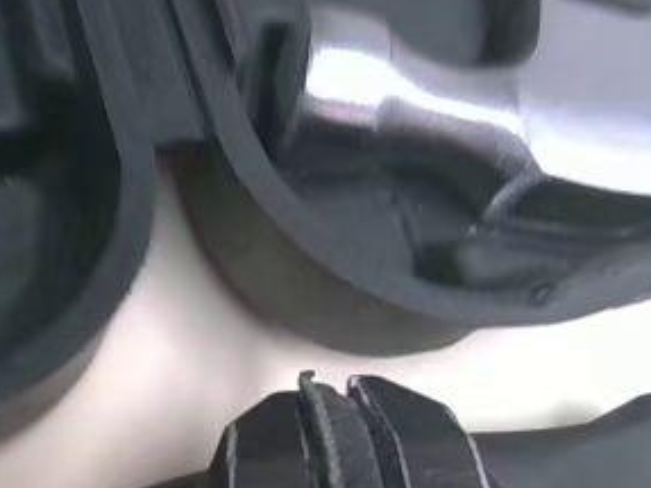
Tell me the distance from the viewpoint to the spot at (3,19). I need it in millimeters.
~123 mm.
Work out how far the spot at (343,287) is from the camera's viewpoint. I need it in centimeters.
~11.5 cm.
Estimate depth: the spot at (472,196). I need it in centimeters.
~14.2 cm.
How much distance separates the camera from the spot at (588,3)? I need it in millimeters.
~153 mm.
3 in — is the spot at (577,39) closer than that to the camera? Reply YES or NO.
NO.
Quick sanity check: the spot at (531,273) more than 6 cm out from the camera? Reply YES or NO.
YES.
